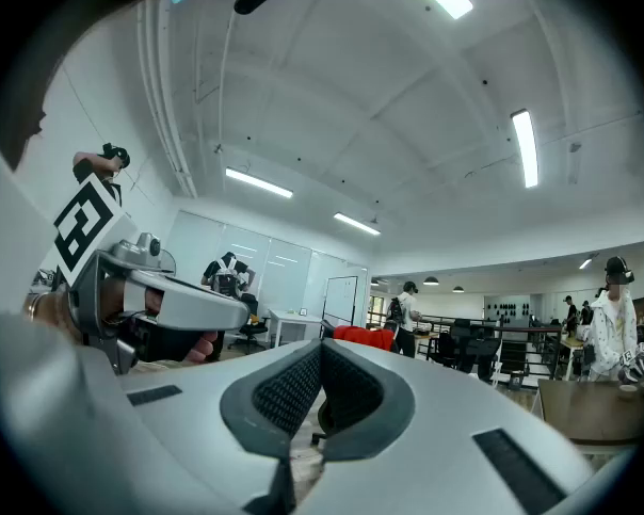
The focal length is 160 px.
Is the camera more than 4 m away from point (369, 134)?
no
How far is point (181, 184) from me, looking through this camera? Round it.
2.5 m
Kindly provide the distance between point (371, 198) and point (390, 215). Round it.
0.8 m
I need to know: is point (391, 210) nearer the camera than point (412, 139) is?
no
